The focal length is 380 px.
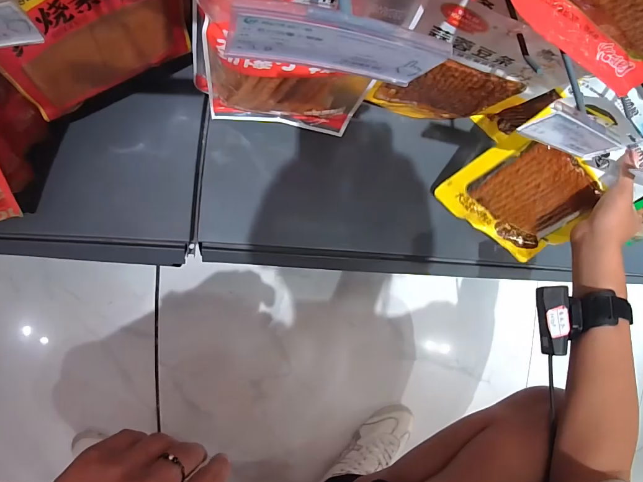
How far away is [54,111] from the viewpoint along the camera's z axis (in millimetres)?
325

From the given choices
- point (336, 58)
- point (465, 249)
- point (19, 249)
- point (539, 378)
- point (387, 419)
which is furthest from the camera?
point (539, 378)

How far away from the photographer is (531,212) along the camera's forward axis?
0.444 metres

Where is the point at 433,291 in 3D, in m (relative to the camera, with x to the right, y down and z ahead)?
(0.217, 0.096, 0.708)

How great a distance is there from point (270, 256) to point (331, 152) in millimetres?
150

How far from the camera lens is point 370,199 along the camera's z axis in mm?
491

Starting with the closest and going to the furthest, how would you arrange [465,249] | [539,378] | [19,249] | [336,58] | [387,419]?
[336,58] → [19,249] → [465,249] → [387,419] → [539,378]

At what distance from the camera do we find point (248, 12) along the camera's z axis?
5.06 inches

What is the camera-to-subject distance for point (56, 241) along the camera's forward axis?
1.257 ft

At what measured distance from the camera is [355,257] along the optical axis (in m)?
0.494

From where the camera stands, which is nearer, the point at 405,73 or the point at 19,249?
the point at 405,73

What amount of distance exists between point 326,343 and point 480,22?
0.542m

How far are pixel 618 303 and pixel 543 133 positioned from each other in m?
0.206

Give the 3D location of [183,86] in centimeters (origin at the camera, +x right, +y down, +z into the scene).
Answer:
(-17.1, -19.8, 43.2)

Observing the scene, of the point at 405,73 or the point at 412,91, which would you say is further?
the point at 412,91

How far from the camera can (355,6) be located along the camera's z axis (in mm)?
237

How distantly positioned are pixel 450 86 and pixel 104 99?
0.408 m

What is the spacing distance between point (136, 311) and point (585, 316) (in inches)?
23.93

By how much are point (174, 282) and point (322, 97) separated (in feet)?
1.225

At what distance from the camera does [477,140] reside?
0.555m

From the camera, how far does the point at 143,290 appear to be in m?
0.558

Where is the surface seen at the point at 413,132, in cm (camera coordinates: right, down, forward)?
(13.1, -15.4, 51.6)

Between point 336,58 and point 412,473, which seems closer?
point 336,58
